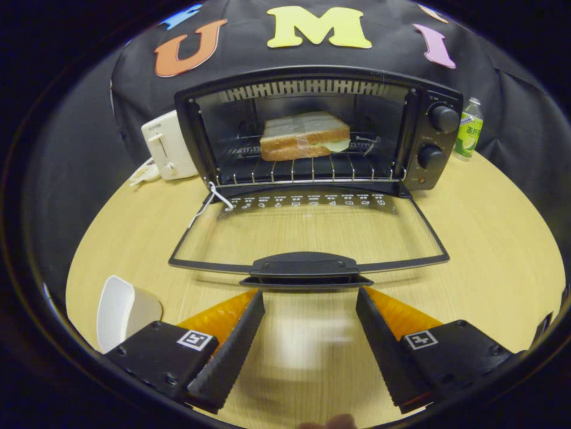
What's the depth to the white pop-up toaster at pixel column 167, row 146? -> about 291mm
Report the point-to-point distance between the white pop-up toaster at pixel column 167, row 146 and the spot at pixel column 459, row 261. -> about 503mm
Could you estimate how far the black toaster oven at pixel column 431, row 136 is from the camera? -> about 148mm
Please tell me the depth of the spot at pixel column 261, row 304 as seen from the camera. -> about 137mm
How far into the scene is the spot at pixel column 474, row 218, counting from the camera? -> about 184mm
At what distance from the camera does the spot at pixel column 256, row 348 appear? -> about 123mm
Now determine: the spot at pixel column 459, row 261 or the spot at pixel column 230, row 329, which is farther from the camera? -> the spot at pixel column 459, row 261
